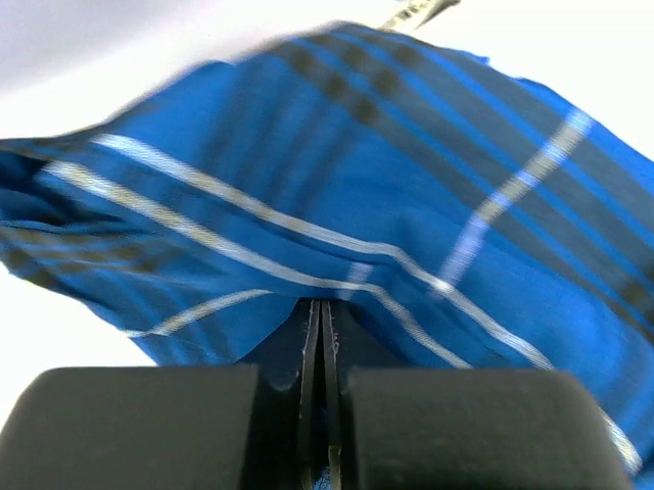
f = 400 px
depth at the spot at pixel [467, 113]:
14.6 cm.
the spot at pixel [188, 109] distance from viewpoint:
13.7 cm.
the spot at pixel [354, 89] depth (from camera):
14.9 cm.
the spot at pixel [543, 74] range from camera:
34.0 cm.
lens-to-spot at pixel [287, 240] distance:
12.9 cm.
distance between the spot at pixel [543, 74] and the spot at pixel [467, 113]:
25.6 cm.
